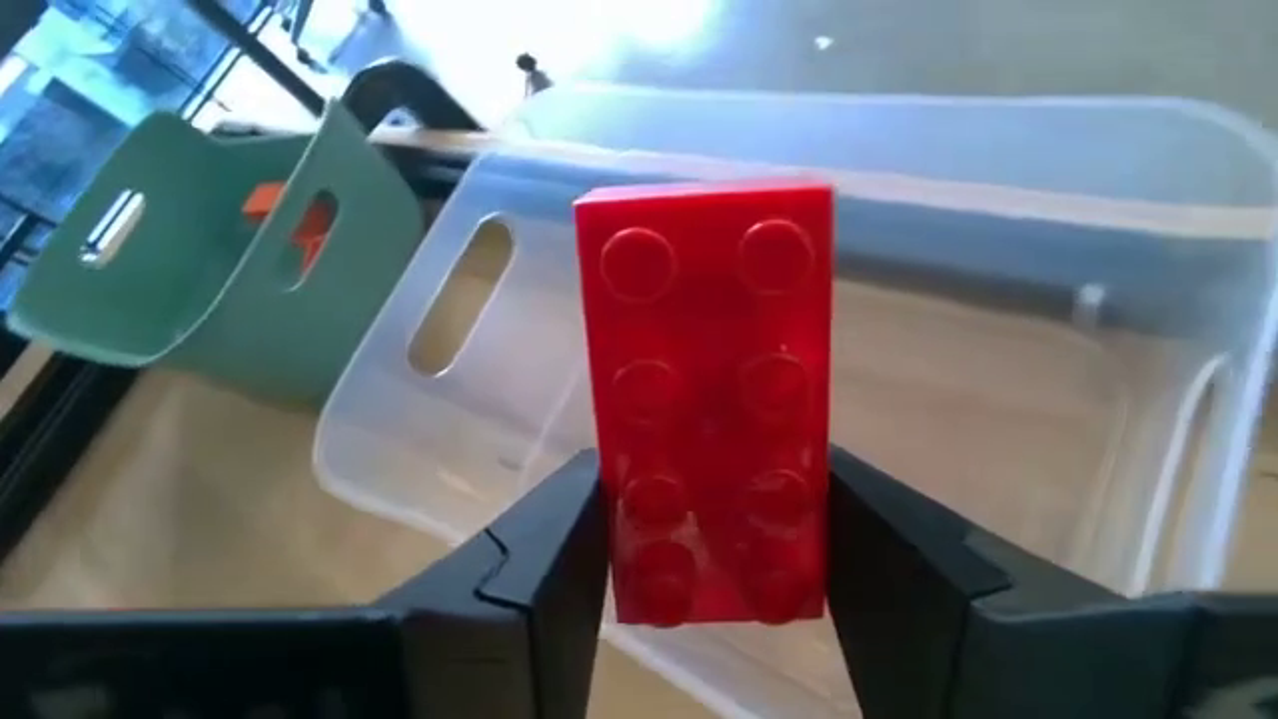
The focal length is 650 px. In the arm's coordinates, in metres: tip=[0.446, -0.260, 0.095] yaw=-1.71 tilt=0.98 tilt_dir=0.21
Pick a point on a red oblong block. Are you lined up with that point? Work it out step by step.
Red oblong block: pixel (703, 400)
Spot straight below the gripper: (714, 473)
Error right in the image ≈ 0.009 m
Error up in the image ≈ -0.001 m
Image right, in the arm's axes = (cos(yaw), sin(yaw)) = (cos(-1.71), sin(-1.71)) = (-0.139, -0.990)
Image up, in the arm's axes = (-sin(yaw), cos(yaw)) = (0.990, -0.139)
Move = error right * image right + error up * image up = 0.009 * (-0.139, -0.990) + (-0.001) * (0.990, -0.139) = (-0.002, -0.009) m
Goal = tip + move = (0.446, -0.260) + (-0.002, -0.009) = (0.444, -0.269) m
Length of the move = sqrt((-0.002)^2 + (-0.009)^2) = 0.009 m
Lined up (within 0.02 m)? 0.009 < 0.02, so yes
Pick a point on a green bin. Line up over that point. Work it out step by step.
Green bin: pixel (180, 238)
Spot straight below the gripper: (714, 473)
Error right in the image ≈ -0.348 m
Error up in the image ≈ 0.221 m
Image right, in the arm's axes = (cos(yaw), sin(yaw)) = (cos(-1.71), sin(-1.71)) = (-0.139, -0.990)
Image up, in the arm's axes = (-sin(yaw), cos(yaw)) = (0.990, -0.139)
Move = error right * image right + error up * image up = -0.348 * (-0.139, -0.990) + 0.221 * (0.990, -0.139) = (0.267, 0.314) m
Goal = tip + move = (0.446, -0.260) + (0.267, 0.314) = (0.713, 0.054) m
Length of the move = sqrt(0.267^2 + 0.314^2) = 0.412 m
Lined up before moving (within 0.02 m)? 0.412 >= 0.02, so no
